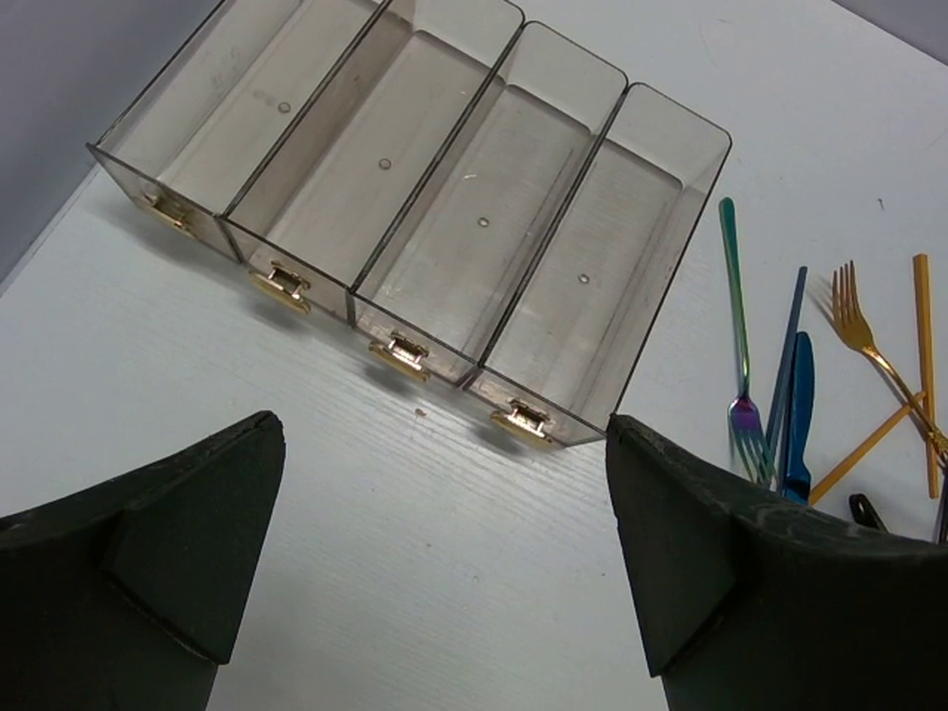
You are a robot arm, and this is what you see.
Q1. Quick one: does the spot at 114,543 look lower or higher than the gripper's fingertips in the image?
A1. In the image, the spot at 114,543 appears lower than the gripper's fingertips.

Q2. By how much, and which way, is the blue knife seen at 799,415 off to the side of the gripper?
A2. Close to 24.0 cm to the right.

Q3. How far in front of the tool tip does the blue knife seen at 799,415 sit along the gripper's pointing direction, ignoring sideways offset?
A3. Roughly 14.7 cm ahead of the tips.

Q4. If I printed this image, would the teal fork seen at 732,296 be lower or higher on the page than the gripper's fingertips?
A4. In the image, the teal fork seen at 732,296 appears higher than the gripper's fingertips.

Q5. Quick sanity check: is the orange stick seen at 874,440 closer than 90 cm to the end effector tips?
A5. yes

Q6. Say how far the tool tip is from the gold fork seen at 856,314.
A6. Around 41.6 cm to the gold fork seen at 856,314.

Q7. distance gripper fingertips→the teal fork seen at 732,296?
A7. 34.2 cm away.

